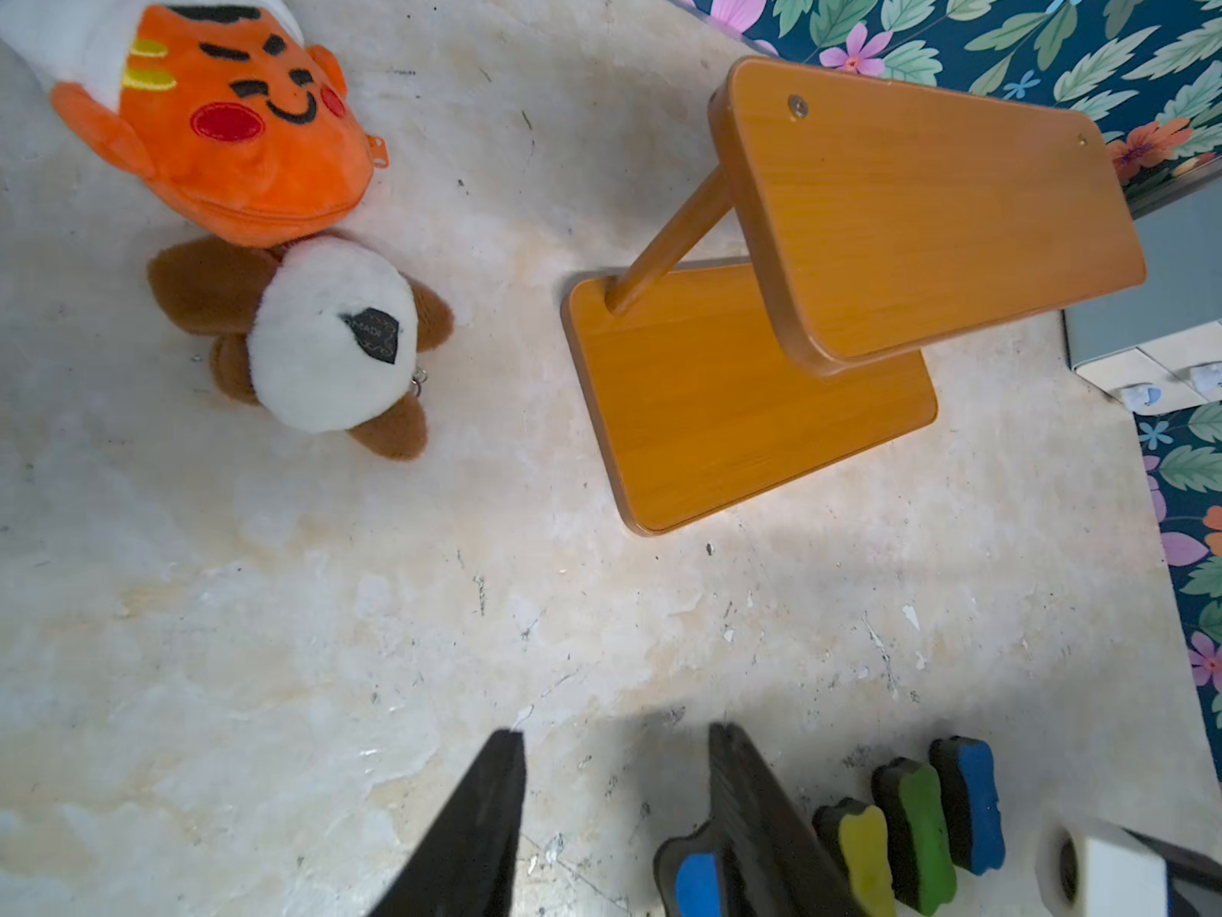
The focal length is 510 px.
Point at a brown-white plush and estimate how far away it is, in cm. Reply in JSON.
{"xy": [321, 342], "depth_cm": 19.0}
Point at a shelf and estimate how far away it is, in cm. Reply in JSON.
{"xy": [926, 213], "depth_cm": 19.2}
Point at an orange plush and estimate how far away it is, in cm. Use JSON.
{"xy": [233, 118], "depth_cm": 17.0}
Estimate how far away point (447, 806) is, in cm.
7.2
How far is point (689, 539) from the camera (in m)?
0.290
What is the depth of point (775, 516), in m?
0.323
